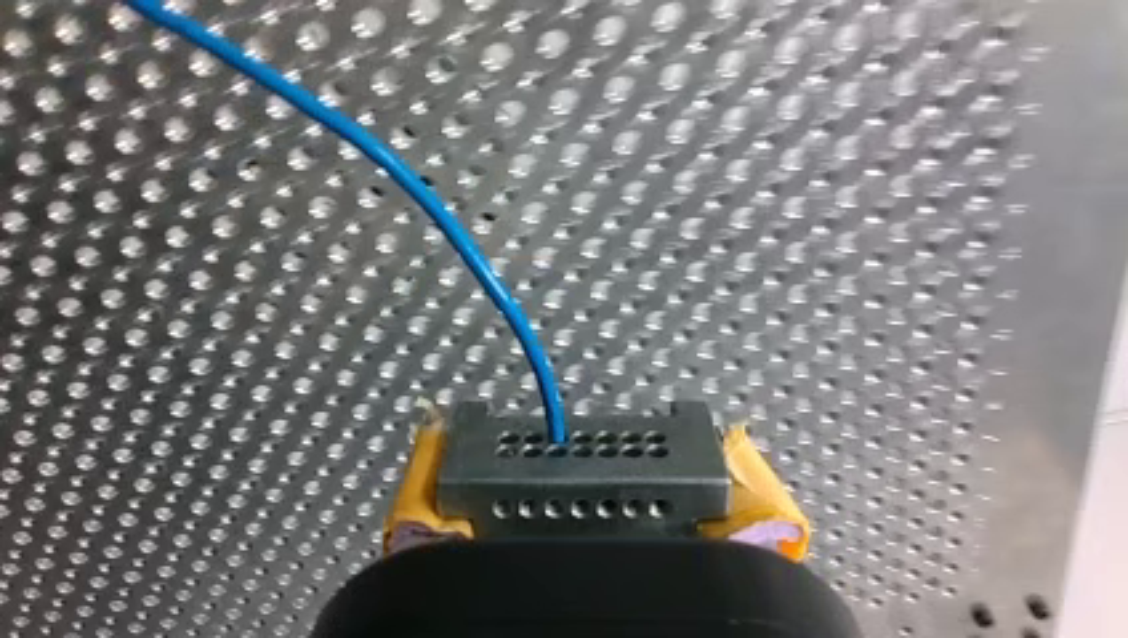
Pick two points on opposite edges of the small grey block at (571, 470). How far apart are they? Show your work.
True size ≈ 4.0 cm
Edges: (437, 470), (727, 470)
Size in the image = 727 - 437 = 290 px
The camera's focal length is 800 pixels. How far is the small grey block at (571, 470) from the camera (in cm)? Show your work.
Depth = focal length · true size / size in the image = 800 · 4.0 / 290 = 11.0 cm
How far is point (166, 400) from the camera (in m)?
0.365
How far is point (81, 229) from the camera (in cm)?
31.8
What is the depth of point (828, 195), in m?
0.310
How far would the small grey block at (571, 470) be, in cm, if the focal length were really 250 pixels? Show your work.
Depth = focal length · true size / size in the image = 250 · 4.0 / 290 = 3.4 cm
